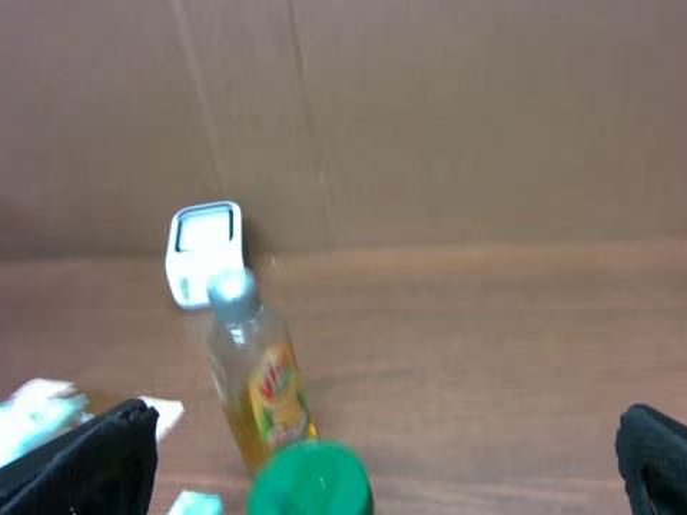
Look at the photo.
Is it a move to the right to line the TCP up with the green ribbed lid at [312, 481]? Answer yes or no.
No

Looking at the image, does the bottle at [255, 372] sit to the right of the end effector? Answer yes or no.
No

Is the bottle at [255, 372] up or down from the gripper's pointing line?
Down

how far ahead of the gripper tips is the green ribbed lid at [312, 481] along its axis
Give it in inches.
4.2 inches

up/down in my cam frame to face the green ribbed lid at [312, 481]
Down

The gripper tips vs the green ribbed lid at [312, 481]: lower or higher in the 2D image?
Higher

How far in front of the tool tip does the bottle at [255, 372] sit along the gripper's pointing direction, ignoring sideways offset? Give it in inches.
6.8 inches

